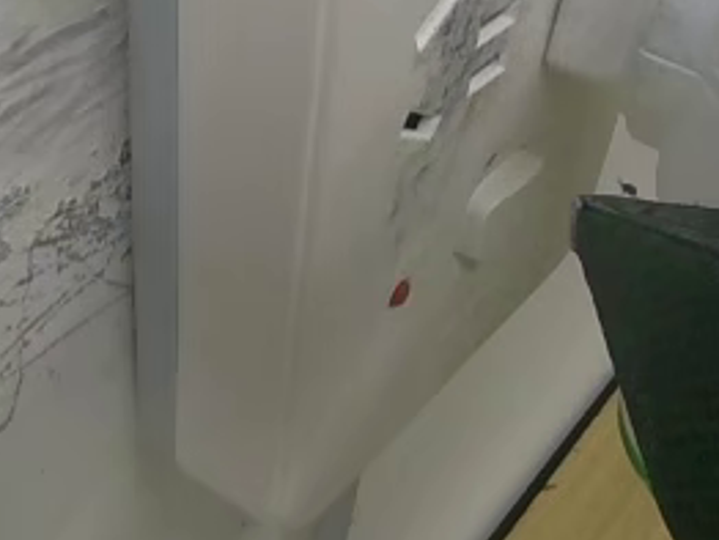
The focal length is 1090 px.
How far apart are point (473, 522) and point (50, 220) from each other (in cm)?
28.9

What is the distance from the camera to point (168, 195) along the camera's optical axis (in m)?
0.128

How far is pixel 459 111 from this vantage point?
0.134 m

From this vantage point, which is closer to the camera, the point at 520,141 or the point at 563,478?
the point at 520,141

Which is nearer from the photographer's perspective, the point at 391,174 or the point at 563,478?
the point at 391,174

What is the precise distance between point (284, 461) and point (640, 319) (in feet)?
0.209

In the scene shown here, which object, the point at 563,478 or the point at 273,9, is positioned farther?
the point at 563,478

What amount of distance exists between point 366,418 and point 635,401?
7.0 centimetres

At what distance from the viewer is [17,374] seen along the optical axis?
0.430 feet

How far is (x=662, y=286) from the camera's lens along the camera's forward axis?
0.303ft

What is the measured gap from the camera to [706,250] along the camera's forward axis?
8.7cm

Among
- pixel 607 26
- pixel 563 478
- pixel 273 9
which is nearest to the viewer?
pixel 273 9

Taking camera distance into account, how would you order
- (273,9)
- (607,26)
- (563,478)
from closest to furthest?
(273,9), (607,26), (563,478)

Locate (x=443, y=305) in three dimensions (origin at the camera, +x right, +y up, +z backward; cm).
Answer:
(1.1, -0.5, -16.1)

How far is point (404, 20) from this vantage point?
11.3 centimetres

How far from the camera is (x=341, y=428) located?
0.157 meters

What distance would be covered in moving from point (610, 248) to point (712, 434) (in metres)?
0.020

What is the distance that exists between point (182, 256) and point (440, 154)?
34 mm

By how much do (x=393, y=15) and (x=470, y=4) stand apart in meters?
0.015

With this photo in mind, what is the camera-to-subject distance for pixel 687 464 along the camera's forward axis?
89 millimetres

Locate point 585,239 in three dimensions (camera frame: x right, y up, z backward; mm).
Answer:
(19, 3, -100)

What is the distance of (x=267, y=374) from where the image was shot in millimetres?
136

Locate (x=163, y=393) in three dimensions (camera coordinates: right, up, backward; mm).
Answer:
(-28, -17, -152)
